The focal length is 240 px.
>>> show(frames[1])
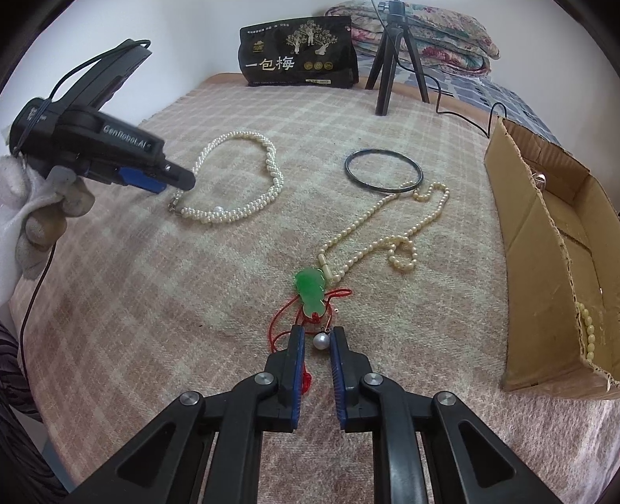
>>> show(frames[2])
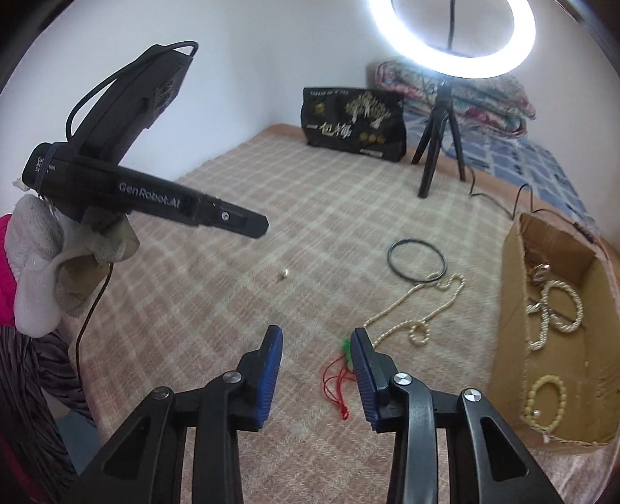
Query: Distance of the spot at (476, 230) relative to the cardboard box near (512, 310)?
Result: 0.163 meters
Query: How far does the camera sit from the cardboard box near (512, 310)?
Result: 0.155 meters
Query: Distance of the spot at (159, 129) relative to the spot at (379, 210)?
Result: 0.491 meters
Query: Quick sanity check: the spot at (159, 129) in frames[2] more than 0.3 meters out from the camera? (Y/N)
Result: Y
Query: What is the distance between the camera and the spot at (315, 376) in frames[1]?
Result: 0.109 meters
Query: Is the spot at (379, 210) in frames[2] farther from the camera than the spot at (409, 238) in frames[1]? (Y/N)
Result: Y
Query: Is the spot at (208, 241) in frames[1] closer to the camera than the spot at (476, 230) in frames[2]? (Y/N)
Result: Y
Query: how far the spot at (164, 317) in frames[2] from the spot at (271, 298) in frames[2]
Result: 0.128 meters
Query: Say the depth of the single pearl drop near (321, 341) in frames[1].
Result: 0.116 meters
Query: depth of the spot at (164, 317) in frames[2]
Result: 0.230 meters
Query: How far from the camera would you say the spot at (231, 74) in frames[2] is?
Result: 0.476 meters
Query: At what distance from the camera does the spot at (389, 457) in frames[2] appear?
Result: 0.119 meters
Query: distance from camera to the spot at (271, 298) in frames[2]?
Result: 0.236 meters
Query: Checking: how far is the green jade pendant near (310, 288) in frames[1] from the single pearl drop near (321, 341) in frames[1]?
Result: 0.031 meters
